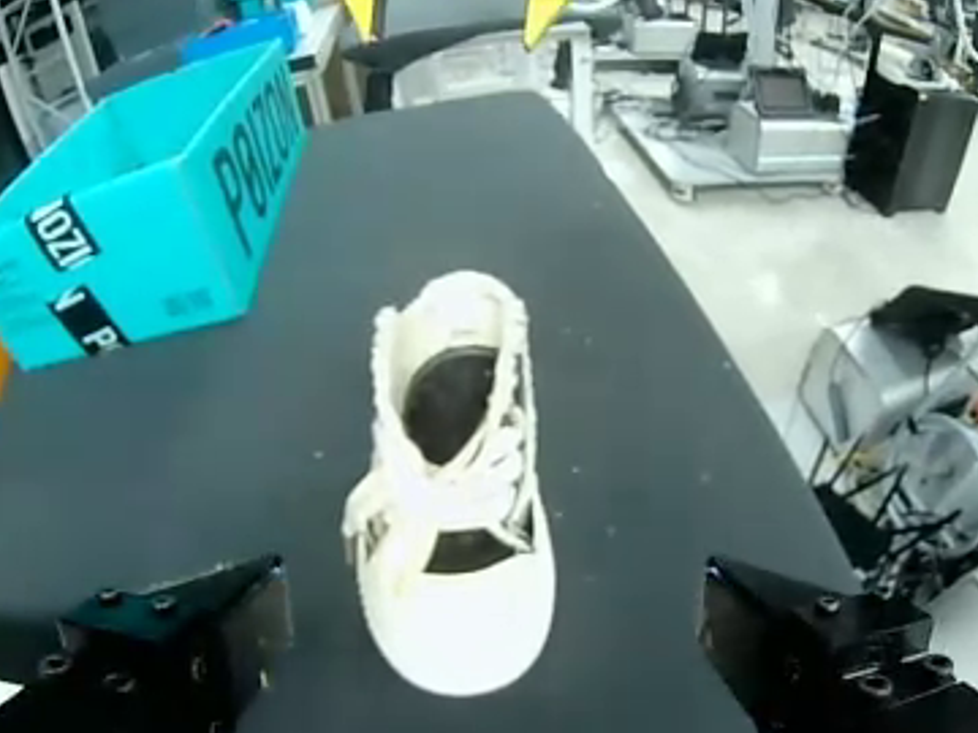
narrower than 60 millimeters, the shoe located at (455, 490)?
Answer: no
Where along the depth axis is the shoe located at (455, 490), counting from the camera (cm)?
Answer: 24.6
